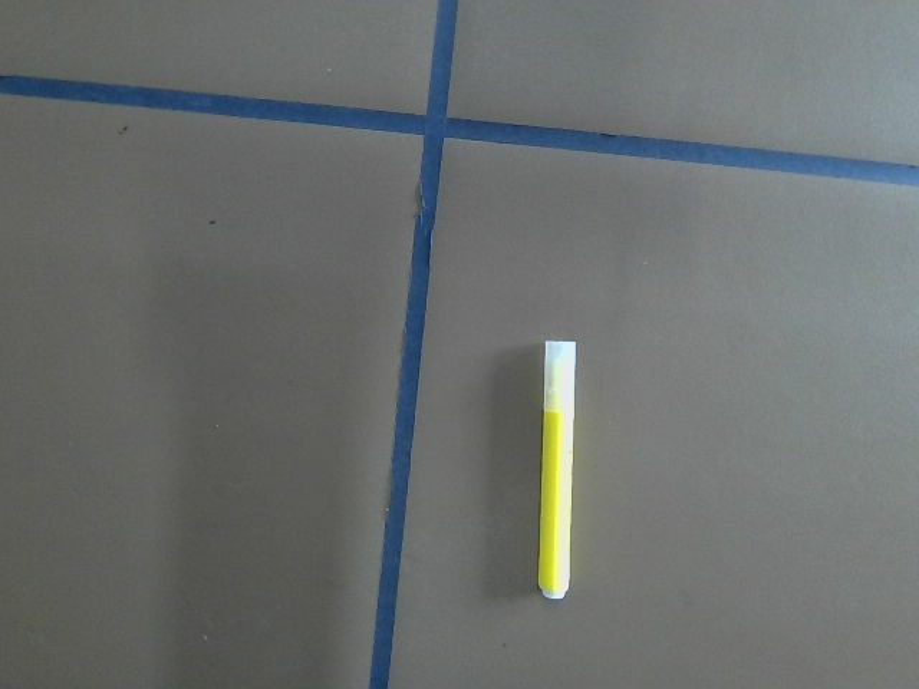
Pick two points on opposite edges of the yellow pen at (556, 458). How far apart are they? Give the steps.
Actual size: about 13.3 cm
Endpoints: (553, 599), (560, 342)
Size in pixels = sqrt((560 - 553)^2 + (599 - 342)^2) = 257 px
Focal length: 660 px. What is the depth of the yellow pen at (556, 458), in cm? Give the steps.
Depth = focal length * actual size / size in pixels = 660 * 13.3 / 257 = 34.2 cm
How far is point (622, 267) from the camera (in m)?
0.346
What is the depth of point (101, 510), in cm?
35.1
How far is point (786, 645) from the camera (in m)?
0.355
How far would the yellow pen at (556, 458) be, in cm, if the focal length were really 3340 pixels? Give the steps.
Depth = focal length * actual size / size in pixels = 3340 * 13.3 / 257 = 172.8 cm
